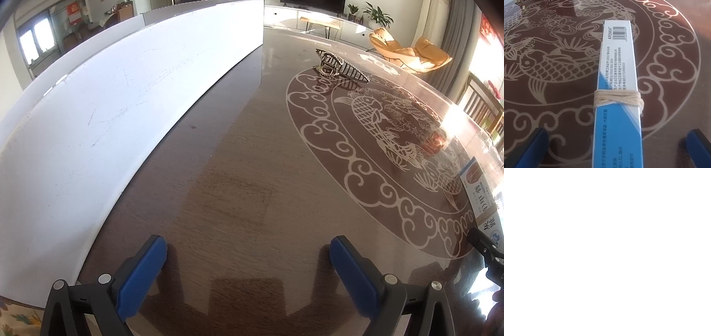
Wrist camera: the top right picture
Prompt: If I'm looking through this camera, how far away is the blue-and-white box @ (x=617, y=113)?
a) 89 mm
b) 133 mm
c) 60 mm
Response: a

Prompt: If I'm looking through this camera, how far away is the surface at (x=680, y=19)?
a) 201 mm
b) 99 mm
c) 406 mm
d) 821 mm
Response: a

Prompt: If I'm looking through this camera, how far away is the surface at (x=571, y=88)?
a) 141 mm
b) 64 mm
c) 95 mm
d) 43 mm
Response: a

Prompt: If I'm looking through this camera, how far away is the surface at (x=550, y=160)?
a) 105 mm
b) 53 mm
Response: a

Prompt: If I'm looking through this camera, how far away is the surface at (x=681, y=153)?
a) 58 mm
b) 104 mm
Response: b

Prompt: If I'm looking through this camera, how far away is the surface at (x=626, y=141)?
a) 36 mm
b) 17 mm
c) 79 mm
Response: c

